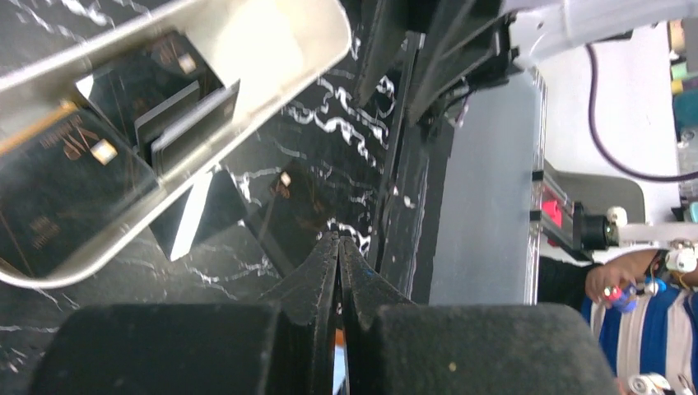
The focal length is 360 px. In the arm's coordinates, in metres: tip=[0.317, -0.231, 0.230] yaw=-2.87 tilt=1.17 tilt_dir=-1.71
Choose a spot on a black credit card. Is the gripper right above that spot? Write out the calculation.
Black credit card: at (195, 127)
Going straight down, the gripper lands at: (167, 244)
Gap right in the image ~ 0.001 m
Gap up in the image ~ 0.092 m
Image right, in the arm's axes = (cos(yaw), sin(yaw)) = (cos(-2.87), sin(-2.87)) = (-0.963, -0.268)
Image up, in the arm's axes = (-sin(yaw), cos(yaw)) = (0.268, -0.963)
Move = gap right * image right + gap up * image up = 0.001 * (-0.963, -0.268) + 0.092 * (0.268, -0.963) = (0.024, -0.089) m
New position = tip + move = (0.317, -0.231) + (0.024, -0.089) = (0.341, -0.320) m
Distance to move = sqrt(0.024**2 + (-0.089)**2) = 0.092 m
Lined up (within 0.02 m)? 0.092 >= 0.02, so no
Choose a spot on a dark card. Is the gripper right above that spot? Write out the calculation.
Dark card: at (76, 177)
Going straight down, the gripper lands at: (167, 244)
Gap right in the image ~ -0.076 m
Gap up in the image ~ 0.038 m
Image right, in the arm's axes = (cos(yaw), sin(yaw)) = (cos(-2.87), sin(-2.87)) = (-0.963, -0.268)
Image up, in the arm's axes = (-sin(yaw), cos(yaw)) = (0.268, -0.963)
Move = gap right * image right + gap up * image up = -0.076 * (-0.963, -0.268) + 0.038 * (0.268, -0.963) = (0.083, -0.016) m
New position = tip + move = (0.317, -0.231) + (0.083, -0.016) = (0.400, -0.247) m
Distance to move = sqrt(0.083**2 + (-0.016)**2) = 0.085 m
Lined up (within 0.02 m)? 0.085 >= 0.02, so no
